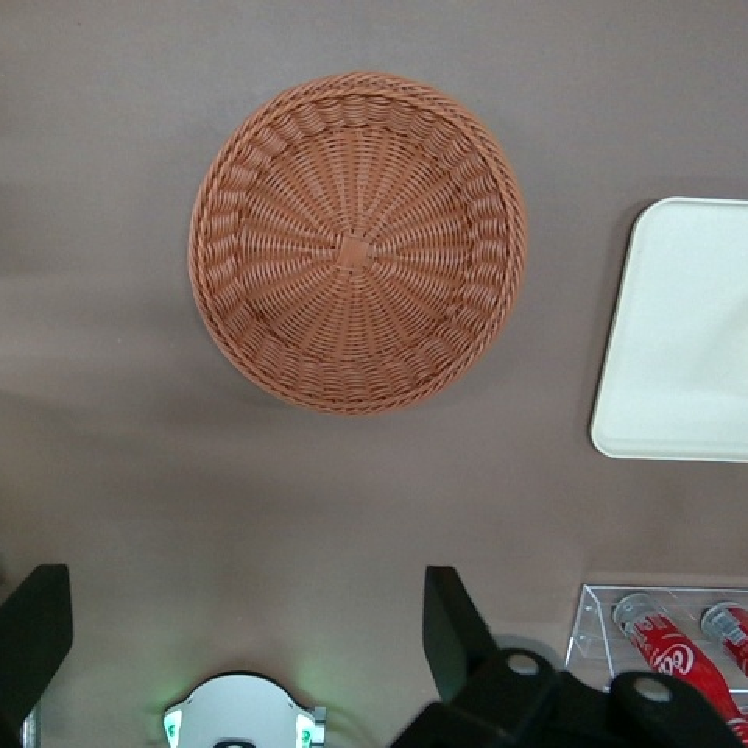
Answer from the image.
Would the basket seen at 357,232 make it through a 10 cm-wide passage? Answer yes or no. No.
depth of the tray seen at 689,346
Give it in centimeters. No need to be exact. 61 cm.
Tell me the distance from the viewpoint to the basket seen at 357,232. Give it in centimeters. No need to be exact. 56 cm.
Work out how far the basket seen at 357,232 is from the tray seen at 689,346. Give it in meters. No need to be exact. 0.36 m.
